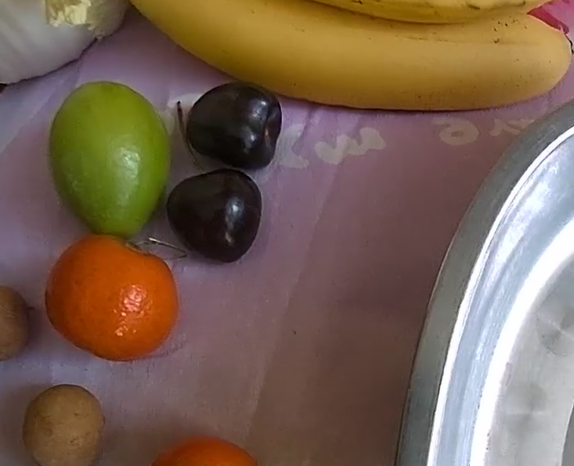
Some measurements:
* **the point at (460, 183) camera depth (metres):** 0.15
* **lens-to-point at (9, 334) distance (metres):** 0.13
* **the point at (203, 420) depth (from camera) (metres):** 0.13
